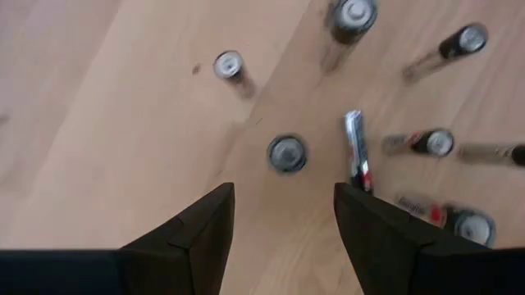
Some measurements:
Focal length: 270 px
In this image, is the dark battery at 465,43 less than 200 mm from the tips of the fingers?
yes
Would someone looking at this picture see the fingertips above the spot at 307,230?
yes
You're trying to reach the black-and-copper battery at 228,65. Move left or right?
left
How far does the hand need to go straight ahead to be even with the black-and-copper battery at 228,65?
0.6 cm
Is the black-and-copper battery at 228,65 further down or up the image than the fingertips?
up
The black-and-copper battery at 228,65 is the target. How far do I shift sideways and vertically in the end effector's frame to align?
2.3 cm left, 5.1 cm up
